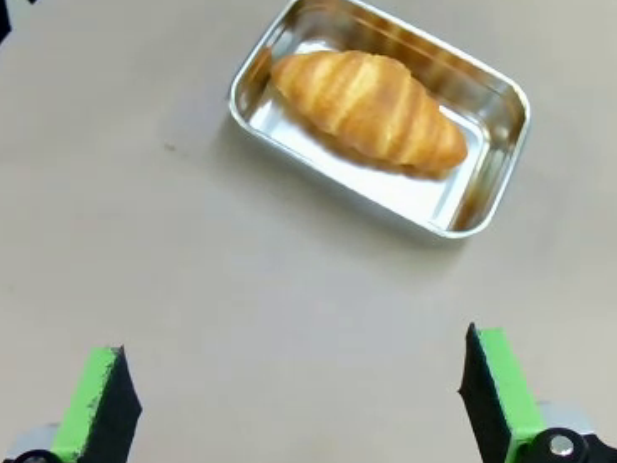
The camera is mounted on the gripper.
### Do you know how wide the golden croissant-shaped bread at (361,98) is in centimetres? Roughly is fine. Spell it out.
Seven centimetres.

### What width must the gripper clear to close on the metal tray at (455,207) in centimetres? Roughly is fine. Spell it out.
Twelve centimetres.

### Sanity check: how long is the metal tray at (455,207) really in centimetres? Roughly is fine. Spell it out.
Nineteen centimetres.

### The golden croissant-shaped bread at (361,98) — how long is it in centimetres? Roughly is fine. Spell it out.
Fourteen centimetres.

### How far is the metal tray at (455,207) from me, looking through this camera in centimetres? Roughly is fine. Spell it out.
Forty-two centimetres.

